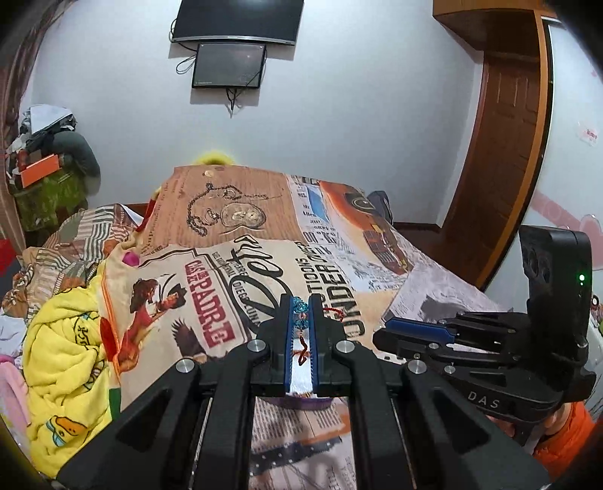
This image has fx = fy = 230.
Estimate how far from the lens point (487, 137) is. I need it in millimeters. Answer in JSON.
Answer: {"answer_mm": 1402}
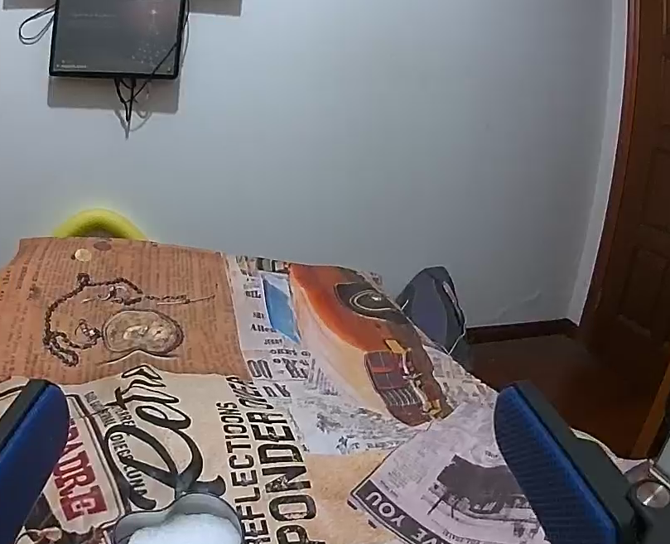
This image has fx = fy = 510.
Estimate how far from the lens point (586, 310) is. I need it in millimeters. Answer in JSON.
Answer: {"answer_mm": 2256}
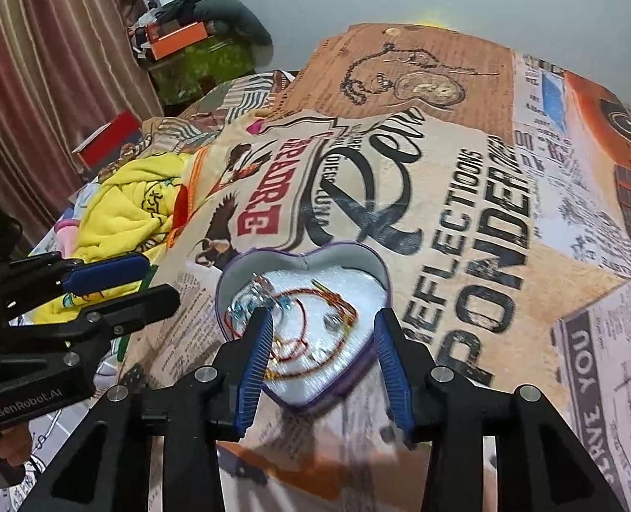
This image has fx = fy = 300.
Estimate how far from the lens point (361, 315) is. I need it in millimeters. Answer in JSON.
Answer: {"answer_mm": 158}
